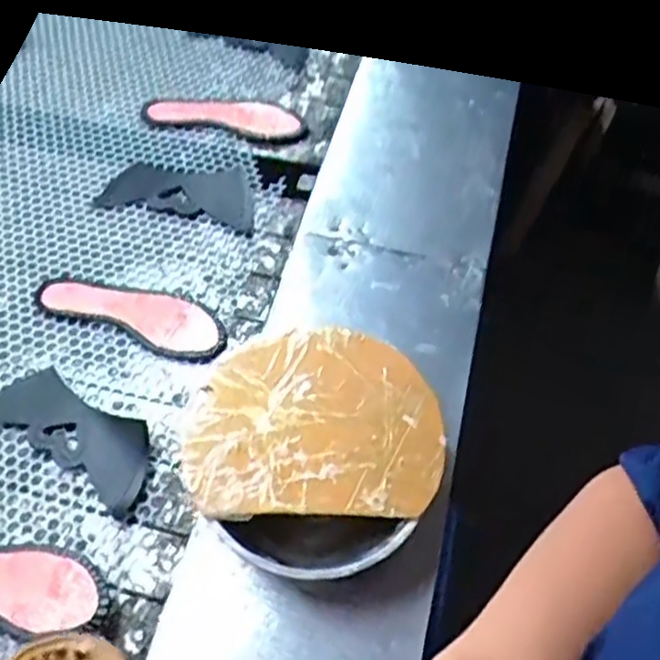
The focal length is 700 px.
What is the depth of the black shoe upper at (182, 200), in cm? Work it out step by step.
Endpoints: (94, 198), (253, 227)
True size ≈ 22.5 cm
Size in the image = sqrt((253 - 94)^2 + (227 - 198)^2) = 162 px
Distance from the camera = focal length * true size / size in the image = 700 * 22.5 / 162 = 97.2 cm
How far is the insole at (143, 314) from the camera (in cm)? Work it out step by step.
Endpoints: (46, 282), (224, 348)
True size ≈ 23.2 cm
Size in the image = sqrt((224 - 46)^2 + (348 - 282)^2) = 190 px
Distance from the camera = focal length * true size / size in the image = 700 * 23.2 / 190 = 85.5 cm
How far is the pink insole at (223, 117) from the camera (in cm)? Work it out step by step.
Endpoints: (143, 107), (306, 130)
True size ≈ 25.4 cm
Size in the image = sqrt((306 - 143)^2 + (130 - 107)^2) = 165 px
Distance from the camera = focal length * true size / size in the image = 700 * 25.4 / 165 = 107.8 cm
